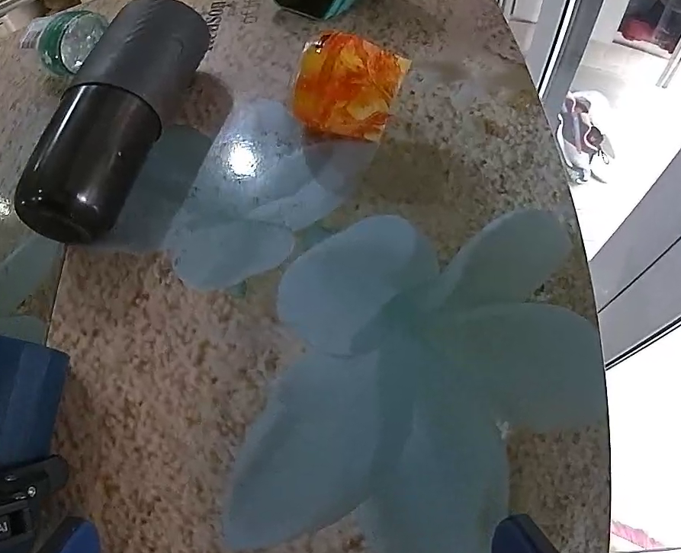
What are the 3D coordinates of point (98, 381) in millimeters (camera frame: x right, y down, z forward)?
(-135, 54, 233)

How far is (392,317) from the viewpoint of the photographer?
0.794ft

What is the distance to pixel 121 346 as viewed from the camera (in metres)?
0.24

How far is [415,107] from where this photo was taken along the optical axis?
31.0 cm

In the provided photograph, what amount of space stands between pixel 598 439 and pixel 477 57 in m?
0.29

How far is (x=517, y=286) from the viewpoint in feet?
0.81

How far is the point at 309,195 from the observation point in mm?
278

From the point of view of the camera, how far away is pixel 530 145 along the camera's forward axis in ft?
0.97

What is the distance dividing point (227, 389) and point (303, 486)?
6.2cm

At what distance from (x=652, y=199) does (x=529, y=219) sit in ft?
1.35

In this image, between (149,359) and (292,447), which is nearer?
(292,447)

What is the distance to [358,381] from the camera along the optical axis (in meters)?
0.23

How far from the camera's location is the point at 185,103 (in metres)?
0.33

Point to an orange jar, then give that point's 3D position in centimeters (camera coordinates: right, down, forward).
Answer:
(348,84), at (0.6, -10.9, 24.9)

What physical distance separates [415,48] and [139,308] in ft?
0.93

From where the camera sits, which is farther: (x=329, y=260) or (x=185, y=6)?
(x=185, y=6)

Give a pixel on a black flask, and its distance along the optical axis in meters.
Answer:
(112, 119), 0.243 meters

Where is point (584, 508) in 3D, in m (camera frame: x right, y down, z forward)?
(0.129, 0.109, 0.194)

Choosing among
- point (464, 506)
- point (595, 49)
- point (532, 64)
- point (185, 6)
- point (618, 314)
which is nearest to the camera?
point (464, 506)
